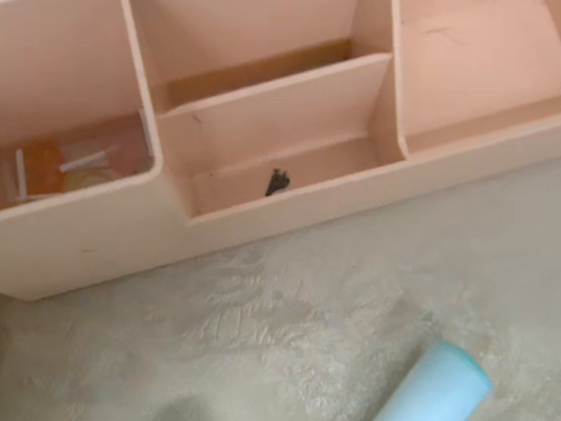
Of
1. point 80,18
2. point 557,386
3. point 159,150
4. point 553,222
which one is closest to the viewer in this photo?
point 159,150

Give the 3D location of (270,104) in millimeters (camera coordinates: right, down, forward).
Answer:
(-4, -33, 190)

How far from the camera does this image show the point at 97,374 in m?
0.220

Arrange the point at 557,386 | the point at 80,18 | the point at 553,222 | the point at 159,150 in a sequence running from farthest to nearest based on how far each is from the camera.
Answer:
the point at 553,222 → the point at 557,386 → the point at 80,18 → the point at 159,150

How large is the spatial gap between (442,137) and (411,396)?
3.70 inches

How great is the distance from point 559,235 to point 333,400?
0.120m

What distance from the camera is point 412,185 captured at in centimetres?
22.3

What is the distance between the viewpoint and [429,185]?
0.227 metres

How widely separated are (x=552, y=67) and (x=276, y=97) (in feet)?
0.385

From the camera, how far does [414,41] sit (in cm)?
22.8

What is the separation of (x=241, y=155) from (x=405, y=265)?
0.274 ft

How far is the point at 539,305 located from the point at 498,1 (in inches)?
4.68

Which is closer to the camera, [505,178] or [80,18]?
[80,18]

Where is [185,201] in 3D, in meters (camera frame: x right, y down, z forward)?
(-0.032, -0.002, 0.183)

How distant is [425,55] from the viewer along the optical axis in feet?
0.743

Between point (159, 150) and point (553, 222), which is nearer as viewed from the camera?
point (159, 150)

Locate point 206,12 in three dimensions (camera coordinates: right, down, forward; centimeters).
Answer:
(-2.6, -6.3, 19.1)

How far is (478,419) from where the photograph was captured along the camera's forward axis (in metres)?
0.215

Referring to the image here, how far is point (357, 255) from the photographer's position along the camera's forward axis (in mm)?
236

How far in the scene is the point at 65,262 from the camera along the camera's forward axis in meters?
0.189

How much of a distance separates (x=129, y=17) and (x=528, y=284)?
7.31 inches

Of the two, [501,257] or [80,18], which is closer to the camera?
[80,18]

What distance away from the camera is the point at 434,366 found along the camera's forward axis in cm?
19.8
